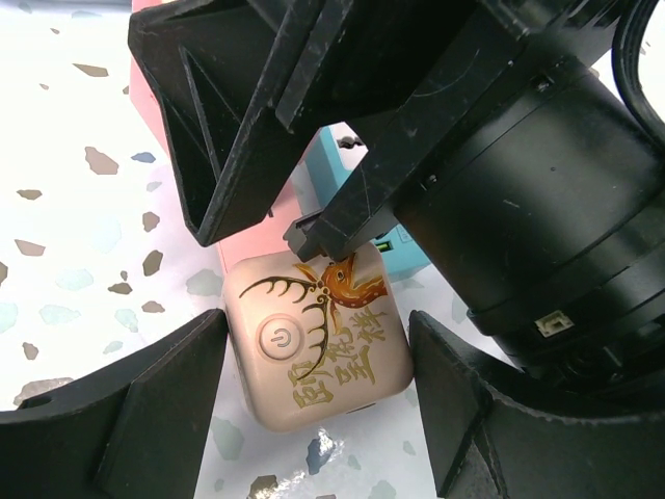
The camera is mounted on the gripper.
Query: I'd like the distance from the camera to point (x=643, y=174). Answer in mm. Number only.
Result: 75
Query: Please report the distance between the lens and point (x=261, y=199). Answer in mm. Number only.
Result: 105
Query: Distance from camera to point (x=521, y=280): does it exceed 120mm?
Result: no
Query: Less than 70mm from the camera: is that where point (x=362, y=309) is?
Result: no
